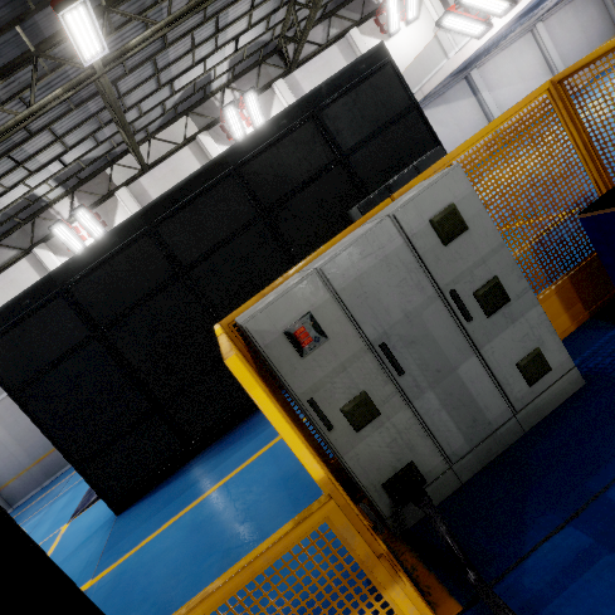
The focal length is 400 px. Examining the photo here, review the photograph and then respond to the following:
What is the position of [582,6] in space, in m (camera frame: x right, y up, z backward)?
(13.00, 14.22, -21.57)

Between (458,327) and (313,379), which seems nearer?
(313,379)

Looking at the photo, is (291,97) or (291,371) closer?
(291,371)

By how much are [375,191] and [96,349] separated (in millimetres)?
6283

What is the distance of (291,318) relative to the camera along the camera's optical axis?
2.97 m

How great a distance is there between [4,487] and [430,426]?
19471mm

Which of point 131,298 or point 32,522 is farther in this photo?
point 32,522

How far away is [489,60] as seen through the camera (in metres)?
20.4

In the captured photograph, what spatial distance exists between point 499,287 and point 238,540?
12.7 feet

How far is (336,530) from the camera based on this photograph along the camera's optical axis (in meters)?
1.74

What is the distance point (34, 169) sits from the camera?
1300cm

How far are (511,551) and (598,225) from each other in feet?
8.74

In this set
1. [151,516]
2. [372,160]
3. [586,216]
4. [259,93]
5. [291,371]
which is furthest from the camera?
[259,93]

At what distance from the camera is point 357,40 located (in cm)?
1856

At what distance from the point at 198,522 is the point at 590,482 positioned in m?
4.71

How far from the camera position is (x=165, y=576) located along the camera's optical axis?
15.3 feet

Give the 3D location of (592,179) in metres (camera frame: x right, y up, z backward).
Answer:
(2.87, 1.28, -4.47)

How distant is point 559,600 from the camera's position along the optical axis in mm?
2286

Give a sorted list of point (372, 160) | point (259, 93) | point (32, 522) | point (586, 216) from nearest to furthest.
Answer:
point (586, 216)
point (372, 160)
point (32, 522)
point (259, 93)

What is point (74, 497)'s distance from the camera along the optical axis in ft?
36.0

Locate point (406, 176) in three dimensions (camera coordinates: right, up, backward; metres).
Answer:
(1.88, 2.49, -8.19)

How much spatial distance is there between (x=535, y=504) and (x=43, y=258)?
703 inches

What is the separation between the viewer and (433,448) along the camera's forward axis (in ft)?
10.8
